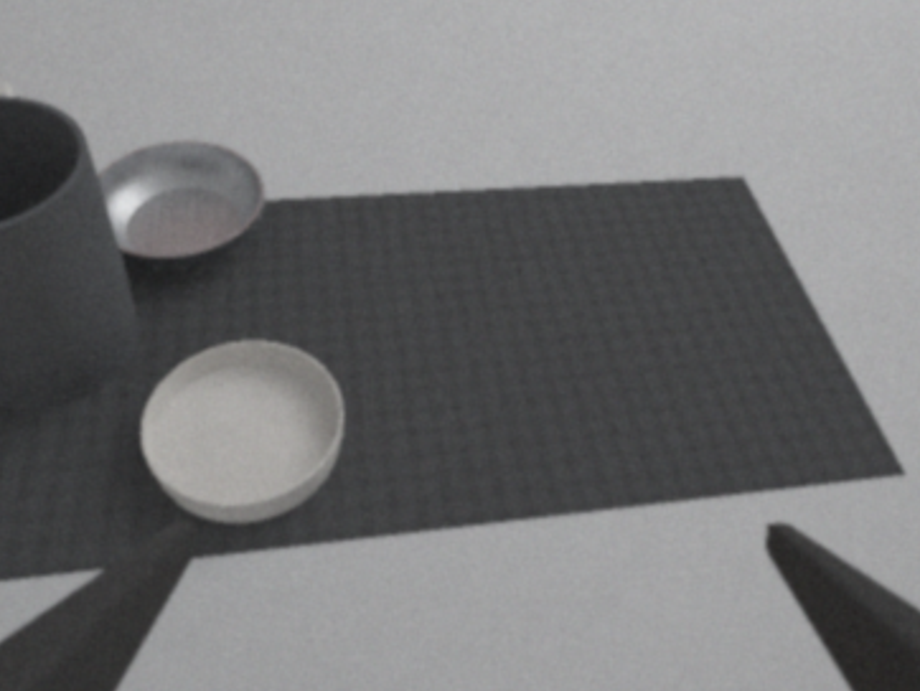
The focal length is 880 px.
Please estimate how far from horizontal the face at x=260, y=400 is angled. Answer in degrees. 0°
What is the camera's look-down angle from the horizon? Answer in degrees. 51°
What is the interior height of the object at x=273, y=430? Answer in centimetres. 1.5 cm
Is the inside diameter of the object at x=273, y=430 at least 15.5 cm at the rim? nope
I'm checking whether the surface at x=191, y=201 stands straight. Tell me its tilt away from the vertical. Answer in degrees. 90°
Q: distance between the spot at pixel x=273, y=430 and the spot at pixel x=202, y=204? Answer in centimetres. 16.8 cm
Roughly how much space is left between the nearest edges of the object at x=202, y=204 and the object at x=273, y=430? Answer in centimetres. 6.1 cm
